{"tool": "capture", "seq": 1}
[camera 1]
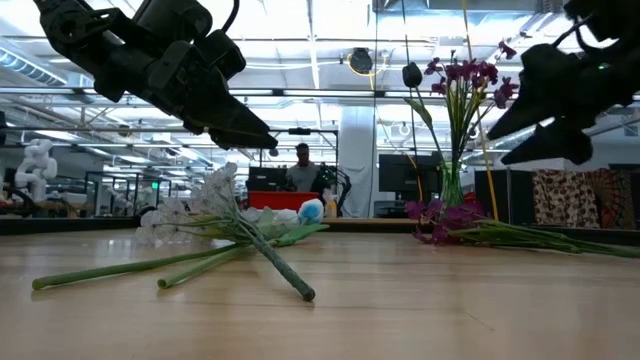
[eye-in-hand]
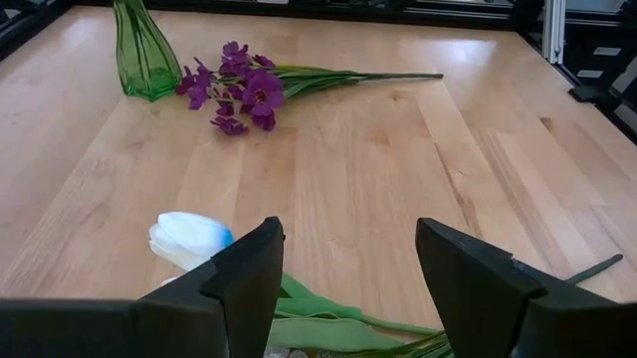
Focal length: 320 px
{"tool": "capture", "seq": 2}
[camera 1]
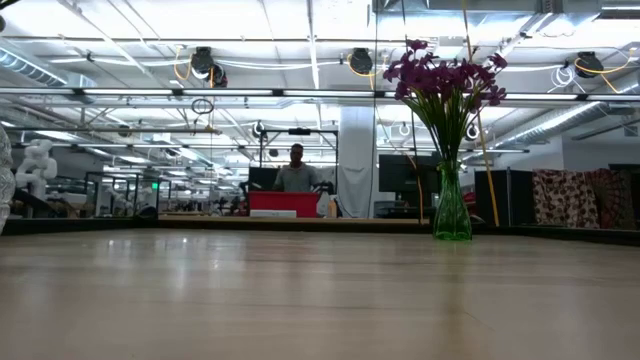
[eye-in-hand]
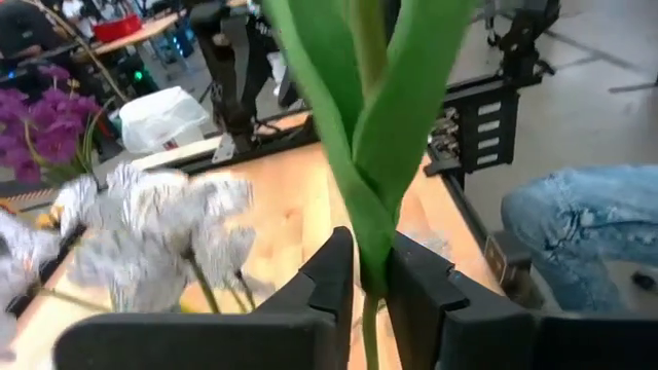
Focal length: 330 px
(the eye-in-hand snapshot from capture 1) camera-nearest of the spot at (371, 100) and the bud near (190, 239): The bud near (190, 239).
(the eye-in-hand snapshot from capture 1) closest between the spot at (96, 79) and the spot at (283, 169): The spot at (283, 169).
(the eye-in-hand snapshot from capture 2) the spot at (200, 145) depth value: 0.886 m.
